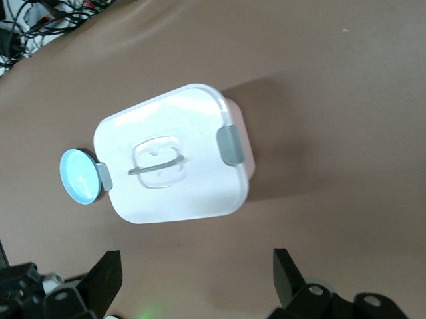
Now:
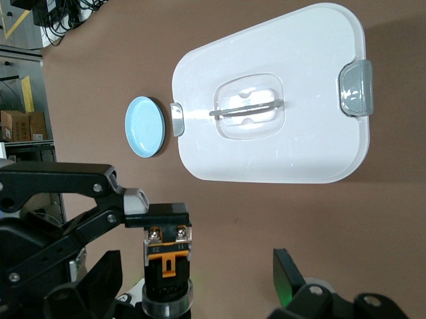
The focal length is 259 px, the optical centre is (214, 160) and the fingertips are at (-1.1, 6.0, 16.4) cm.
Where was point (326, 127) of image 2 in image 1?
[216, 174]
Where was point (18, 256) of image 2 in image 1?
out of view
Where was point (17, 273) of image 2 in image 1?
out of view
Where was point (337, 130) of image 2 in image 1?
[224, 176]
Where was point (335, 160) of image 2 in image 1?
[227, 197]
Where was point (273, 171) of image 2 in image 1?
[188, 210]
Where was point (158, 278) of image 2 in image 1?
out of view
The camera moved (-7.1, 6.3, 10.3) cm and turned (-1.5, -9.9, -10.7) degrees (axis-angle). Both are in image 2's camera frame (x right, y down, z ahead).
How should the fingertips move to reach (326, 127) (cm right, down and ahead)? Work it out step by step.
Match in image 1: (216, 174)
Lens distortion: small
Corrected for the turn = (216, 174) rotated by (1.5, 9.9, 10.7) degrees = (259, 172)
Shift in x = 259 - 326 = -67 px
Pixels from centre = 259 - 214 = 45 px
Depth = (focal length * move right - pixels from centre * move ahead) / shift = (259 * (-7.1) - 45 * 10.3) / (-67) = (-1838.9 - 463.5) / (-67) = -2302.4 / (-67) = 34.4 cm
Right of the camera ≈ 15.0 cm
Down from the camera ≈ -4.4 cm
From the fingertips = (right, down, depth) - fingertips = (15.0, -4.4, 34.4) - (-1.1, 6.0, 16.4) = (16.1, -10.4, 18.0) cm
Would closing now pinch that exact spot? no
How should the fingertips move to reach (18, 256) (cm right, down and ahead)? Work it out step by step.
Match in image 1: out of view, so can't triangulate
Estimated depth ≈ 20.6 cm
Right of the camera ≈ -15.8 cm
Down from the camera ≈ 7.8 cm
From the fingertips = (right, down, depth) - fingertips = (-15.8, 7.8, 20.6) - (-1.1, 6.0, 16.4) = (-14.7, 1.8, 4.2) cm
Would closing now pinch that exact spot? no
